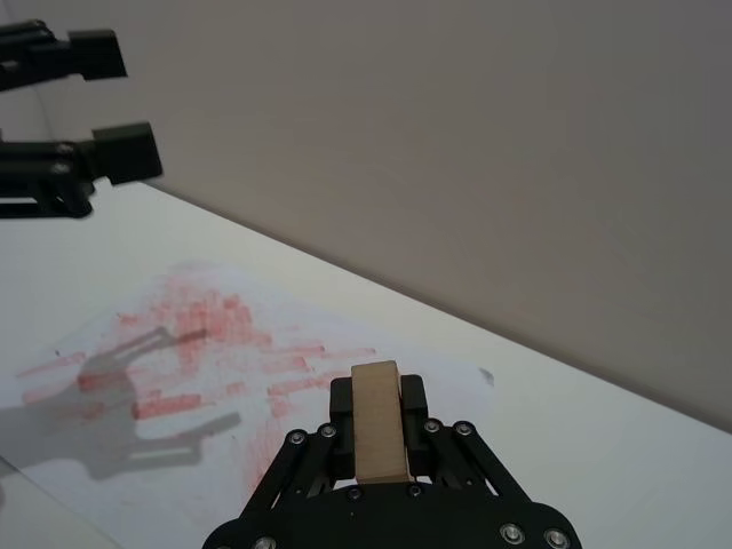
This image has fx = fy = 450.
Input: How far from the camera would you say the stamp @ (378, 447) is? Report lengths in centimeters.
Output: ~14.8 centimetres
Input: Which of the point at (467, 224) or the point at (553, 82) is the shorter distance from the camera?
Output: the point at (553, 82)
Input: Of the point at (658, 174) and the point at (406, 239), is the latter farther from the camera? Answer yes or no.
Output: yes
